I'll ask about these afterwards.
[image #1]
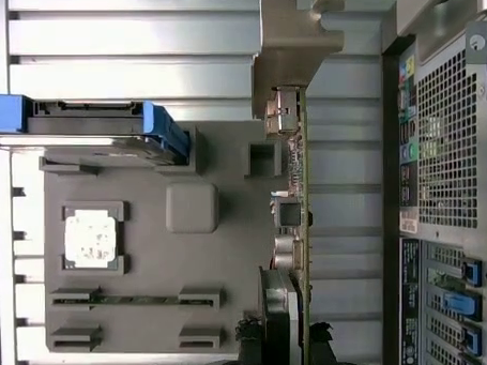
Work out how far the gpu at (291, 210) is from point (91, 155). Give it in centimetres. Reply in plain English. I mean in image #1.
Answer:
Around 18.2 cm, point to point.
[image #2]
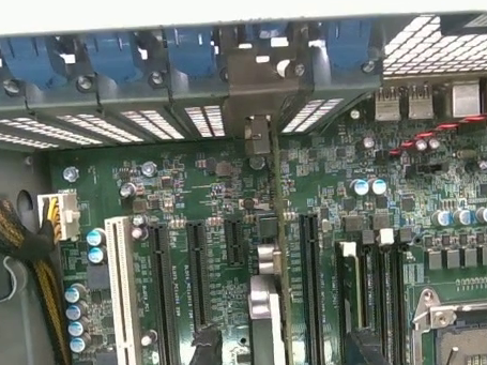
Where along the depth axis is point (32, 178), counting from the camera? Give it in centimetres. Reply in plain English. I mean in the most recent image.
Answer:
It's roughly 22.3 cm from the lens.
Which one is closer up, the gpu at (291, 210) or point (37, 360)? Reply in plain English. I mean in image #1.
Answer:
The gpu at (291, 210) is closer to the camera.
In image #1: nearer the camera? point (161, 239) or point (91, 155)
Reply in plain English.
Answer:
It looks like point (91, 155) is nearer.
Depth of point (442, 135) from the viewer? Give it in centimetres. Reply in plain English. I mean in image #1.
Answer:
That's 28.8 cm.
